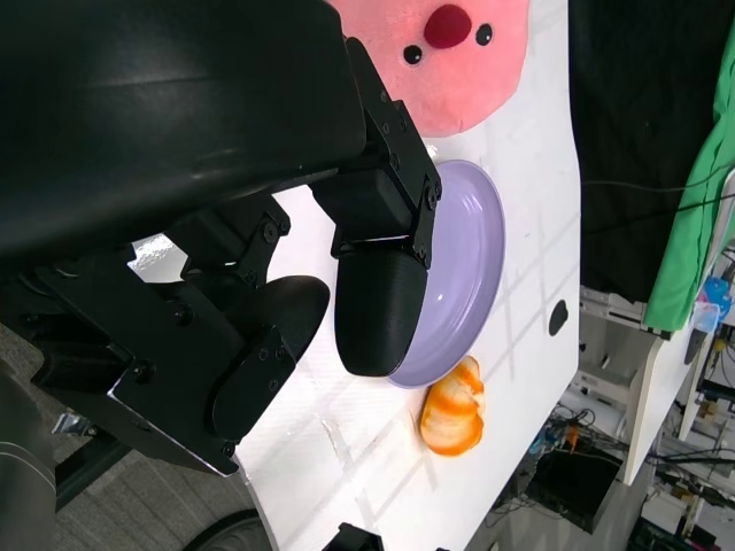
<question>From the camera's viewpoint, is pixel 244,324 closer in than pixel 84,290?</question>
<answer>no</answer>
<question>Quick check: how far is pixel 582,250 from pixel 397,223? No need to be exact.</question>
<answer>39 inches</answer>
<question>I'm checking: pixel 339,386 further than 20 inches from the camera?</question>
<answer>no</answer>
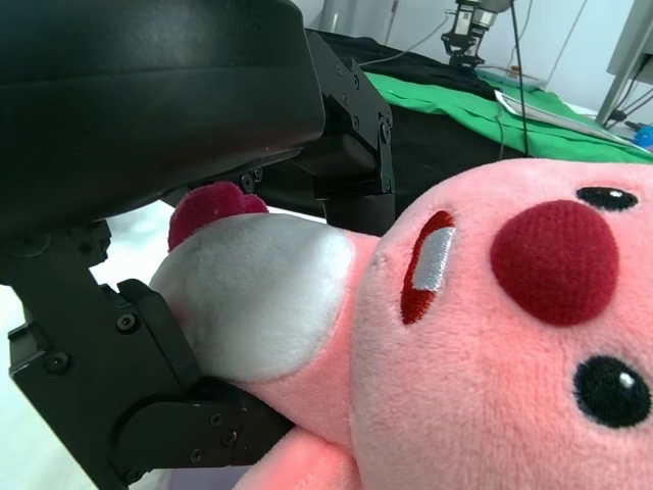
<question>Quick check: how far is pixel 45,392 from pixel 362,245? No need to be exact.</question>
<answer>3 inches</answer>
<question>I'm checking: pixel 454,447 further than 1.8 inches from the camera?</question>
<answer>yes</answer>
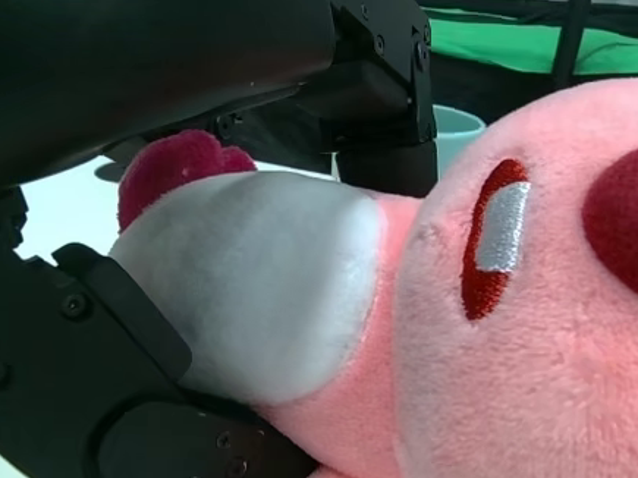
<question>Quick check: how far is pixel 519,68 from pixel 28,379? No need to be exact.</question>
<answer>32 inches</answer>
<question>I'm checking: pixel 28,379 further than 2 inches from the camera?</question>
<answer>yes</answer>
